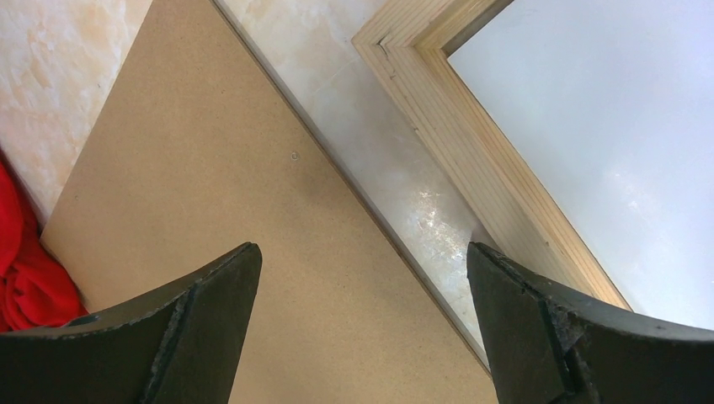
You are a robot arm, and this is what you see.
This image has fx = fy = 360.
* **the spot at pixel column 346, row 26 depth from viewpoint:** 14.1cm
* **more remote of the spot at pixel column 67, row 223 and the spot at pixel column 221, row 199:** The spot at pixel column 67, row 223
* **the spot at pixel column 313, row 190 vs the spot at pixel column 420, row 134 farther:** The spot at pixel column 313, row 190
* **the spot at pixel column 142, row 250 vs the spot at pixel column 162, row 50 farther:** The spot at pixel column 142, row 250
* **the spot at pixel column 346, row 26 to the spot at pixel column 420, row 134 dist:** 5.3cm
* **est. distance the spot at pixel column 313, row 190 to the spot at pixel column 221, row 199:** 6.3cm
